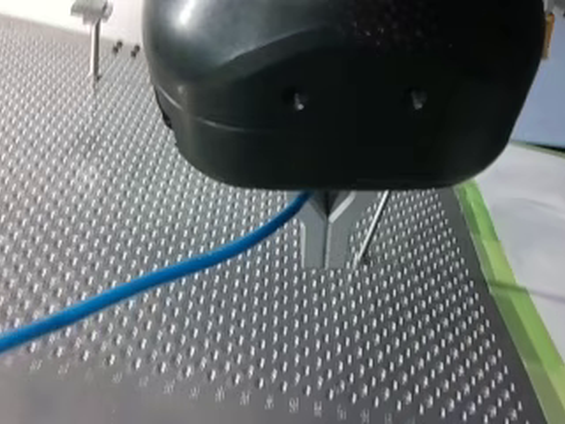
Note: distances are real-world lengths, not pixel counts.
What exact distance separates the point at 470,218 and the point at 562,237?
148 mm

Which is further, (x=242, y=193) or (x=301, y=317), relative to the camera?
(x=242, y=193)

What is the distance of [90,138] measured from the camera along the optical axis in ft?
2.195

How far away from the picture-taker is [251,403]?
0.418 metres

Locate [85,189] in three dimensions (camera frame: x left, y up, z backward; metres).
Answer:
(0.213, 0.024, -0.584)

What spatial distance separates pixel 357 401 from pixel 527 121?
83.1cm

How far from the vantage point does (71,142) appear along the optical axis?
2.136 feet

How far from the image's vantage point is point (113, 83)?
2.630ft

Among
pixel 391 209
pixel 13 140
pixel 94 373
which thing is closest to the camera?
pixel 94 373

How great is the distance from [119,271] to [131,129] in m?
0.267

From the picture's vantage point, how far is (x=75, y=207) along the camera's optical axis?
55.7 centimetres

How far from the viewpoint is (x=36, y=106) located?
697 mm

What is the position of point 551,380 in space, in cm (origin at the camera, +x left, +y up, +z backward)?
(-26.2, -16.4, -51.9)

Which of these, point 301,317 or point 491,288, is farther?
point 491,288

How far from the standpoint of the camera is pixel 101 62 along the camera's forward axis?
849 millimetres

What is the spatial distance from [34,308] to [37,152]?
24.0cm

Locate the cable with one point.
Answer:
(124, 287)

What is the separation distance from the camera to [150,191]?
611mm
